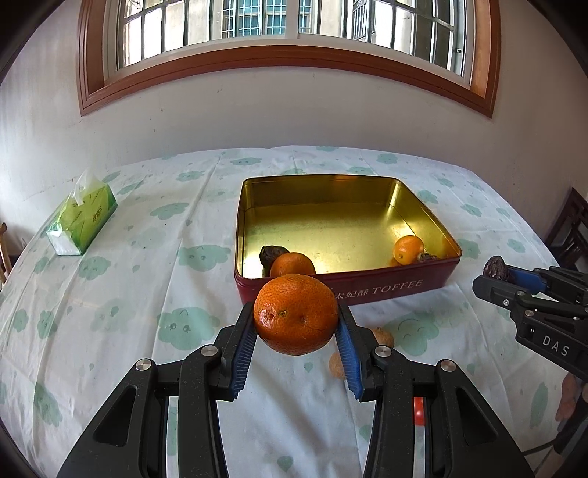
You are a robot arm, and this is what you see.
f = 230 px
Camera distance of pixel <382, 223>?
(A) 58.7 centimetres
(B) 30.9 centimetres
B
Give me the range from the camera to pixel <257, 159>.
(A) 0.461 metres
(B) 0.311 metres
A
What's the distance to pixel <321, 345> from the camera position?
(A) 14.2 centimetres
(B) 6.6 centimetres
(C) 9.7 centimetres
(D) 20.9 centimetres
C
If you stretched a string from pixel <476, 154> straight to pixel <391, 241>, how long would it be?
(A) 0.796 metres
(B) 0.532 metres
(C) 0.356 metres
A
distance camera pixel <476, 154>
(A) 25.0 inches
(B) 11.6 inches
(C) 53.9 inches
A
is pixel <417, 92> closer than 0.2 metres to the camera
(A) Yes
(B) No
B
